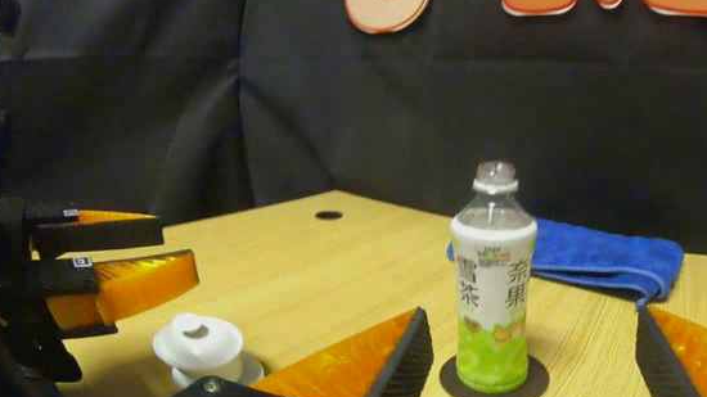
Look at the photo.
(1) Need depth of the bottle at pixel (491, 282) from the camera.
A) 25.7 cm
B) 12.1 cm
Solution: A)
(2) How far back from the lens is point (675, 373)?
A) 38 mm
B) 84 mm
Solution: B)
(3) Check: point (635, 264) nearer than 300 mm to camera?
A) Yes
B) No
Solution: B)
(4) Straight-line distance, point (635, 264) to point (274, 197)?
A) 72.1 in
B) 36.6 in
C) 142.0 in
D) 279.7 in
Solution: B)
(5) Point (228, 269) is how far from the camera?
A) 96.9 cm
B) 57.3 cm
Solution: B)
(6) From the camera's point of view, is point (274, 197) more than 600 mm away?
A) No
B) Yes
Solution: B)
